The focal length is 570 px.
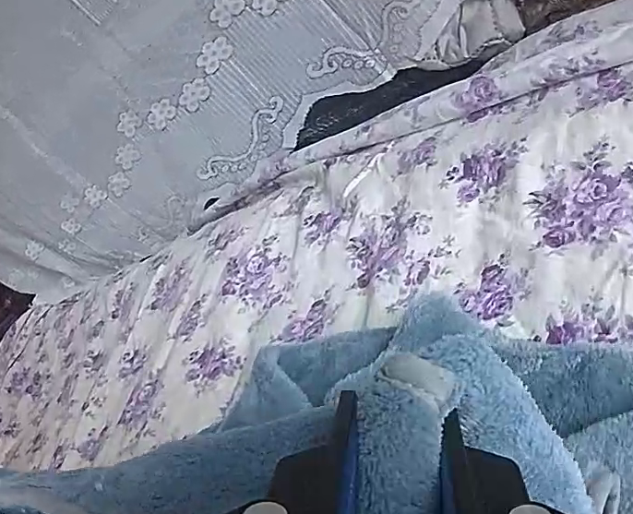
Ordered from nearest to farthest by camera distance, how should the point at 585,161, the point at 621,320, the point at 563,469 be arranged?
the point at 563,469 → the point at 621,320 → the point at 585,161

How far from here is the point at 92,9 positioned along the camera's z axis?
64.9 centimetres

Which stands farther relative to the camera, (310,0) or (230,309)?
(310,0)

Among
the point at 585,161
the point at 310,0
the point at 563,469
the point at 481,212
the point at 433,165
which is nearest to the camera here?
the point at 563,469

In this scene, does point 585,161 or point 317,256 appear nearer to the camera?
point 585,161

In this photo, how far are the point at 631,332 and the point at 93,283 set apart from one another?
965 mm

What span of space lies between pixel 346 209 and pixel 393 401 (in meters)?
0.377

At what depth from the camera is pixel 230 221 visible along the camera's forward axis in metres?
0.636

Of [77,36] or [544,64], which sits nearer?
[544,64]

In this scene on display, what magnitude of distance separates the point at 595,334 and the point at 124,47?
65.7 cm

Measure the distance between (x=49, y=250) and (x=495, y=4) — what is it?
0.885 metres

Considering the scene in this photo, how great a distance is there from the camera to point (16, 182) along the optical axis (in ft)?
2.928

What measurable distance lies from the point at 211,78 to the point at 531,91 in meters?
0.424

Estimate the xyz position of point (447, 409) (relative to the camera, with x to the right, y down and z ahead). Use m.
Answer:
(0.027, 0.032, 0.115)

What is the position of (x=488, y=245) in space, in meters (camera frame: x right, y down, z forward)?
(0.109, -0.008, 0.351)

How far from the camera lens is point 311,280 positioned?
0.474m

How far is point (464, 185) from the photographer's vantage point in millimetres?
392

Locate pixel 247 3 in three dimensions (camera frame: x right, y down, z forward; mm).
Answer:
(-85, -288, 602)

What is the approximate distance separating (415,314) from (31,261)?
99.1 cm

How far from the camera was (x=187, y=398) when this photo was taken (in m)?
0.459

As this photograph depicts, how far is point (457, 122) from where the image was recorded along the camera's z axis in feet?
1.418

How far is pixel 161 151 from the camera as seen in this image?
0.772 metres

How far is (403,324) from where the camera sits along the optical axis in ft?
0.998
